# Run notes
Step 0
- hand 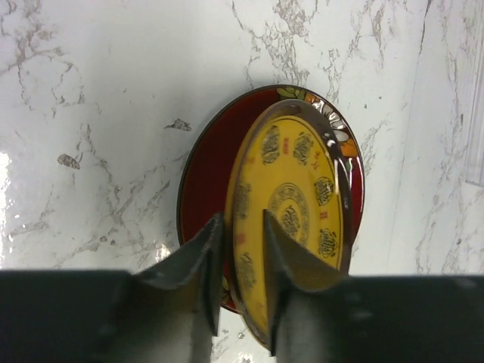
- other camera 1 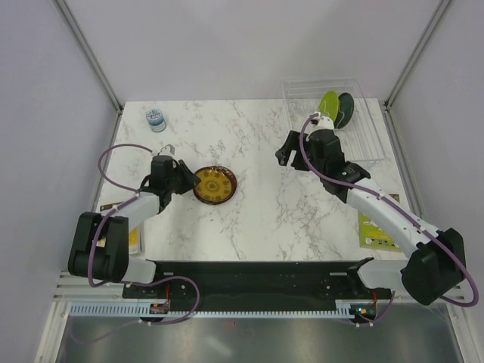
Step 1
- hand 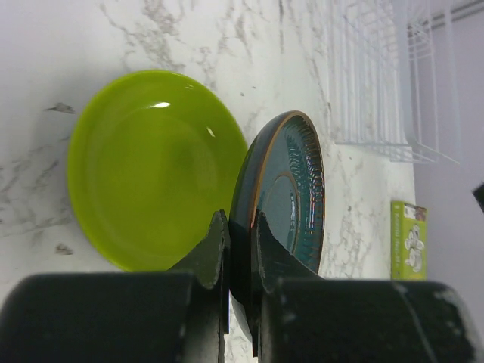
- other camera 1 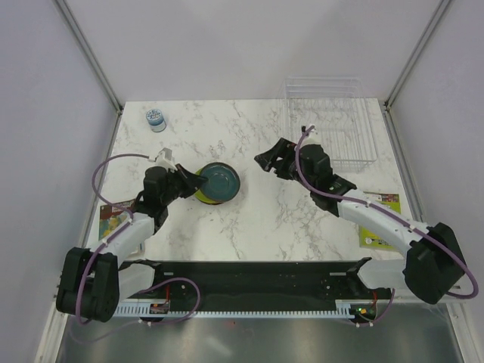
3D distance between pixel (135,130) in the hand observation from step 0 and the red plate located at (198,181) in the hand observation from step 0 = 0.05 meters
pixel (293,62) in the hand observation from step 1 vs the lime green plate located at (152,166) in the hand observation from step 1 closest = The lime green plate located at (152,166) in the hand observation from step 1
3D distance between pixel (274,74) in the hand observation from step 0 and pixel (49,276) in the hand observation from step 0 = 0.20 meters
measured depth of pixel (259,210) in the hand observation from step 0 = 0.17 meters
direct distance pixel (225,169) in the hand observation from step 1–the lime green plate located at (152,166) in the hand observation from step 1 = 0.07 meters
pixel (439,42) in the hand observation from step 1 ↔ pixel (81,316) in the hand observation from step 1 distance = 0.96 meters
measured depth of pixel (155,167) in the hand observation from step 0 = 0.17 meters
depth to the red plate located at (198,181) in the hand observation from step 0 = 0.16 meters
